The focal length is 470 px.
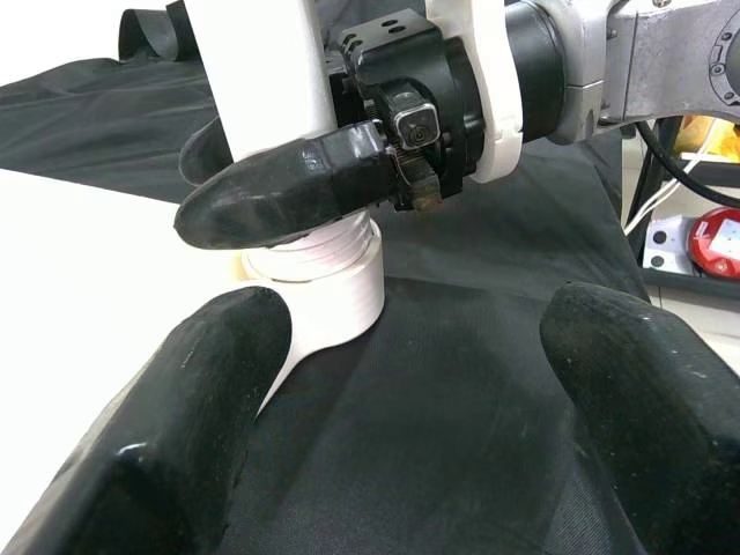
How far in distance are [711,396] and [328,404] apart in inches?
5.62

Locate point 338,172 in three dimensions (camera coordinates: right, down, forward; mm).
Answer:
(-10, -29, 128)

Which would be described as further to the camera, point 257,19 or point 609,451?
point 257,19

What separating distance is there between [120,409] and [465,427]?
13.2cm

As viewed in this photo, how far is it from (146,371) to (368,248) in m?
0.129

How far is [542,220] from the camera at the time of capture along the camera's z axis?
0.842 feet

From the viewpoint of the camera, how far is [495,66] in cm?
13.7

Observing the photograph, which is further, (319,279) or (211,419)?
(319,279)

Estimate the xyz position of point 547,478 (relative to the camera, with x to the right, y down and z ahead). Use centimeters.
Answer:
(5.4, 6.3, 14.9)

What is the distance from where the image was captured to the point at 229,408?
0.069m

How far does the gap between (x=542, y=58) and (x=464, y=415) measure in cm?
12.5

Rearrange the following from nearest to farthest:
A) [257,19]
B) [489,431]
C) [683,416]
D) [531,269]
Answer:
[683,416]
[257,19]
[489,431]
[531,269]

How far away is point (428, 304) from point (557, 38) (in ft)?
0.384

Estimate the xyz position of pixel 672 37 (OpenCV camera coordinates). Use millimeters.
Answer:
(94, -76, 148)

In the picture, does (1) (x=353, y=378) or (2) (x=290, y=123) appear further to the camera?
(1) (x=353, y=378)

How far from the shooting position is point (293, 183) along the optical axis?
0.125 meters

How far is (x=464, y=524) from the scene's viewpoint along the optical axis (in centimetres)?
14.5

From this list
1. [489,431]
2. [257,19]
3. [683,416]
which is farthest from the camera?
[489,431]

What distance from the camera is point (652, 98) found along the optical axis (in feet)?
0.520

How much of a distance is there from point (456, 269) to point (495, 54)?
0.115 m

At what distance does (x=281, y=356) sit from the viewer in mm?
100

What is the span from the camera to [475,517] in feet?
0.478

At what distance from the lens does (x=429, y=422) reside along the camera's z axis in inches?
6.85
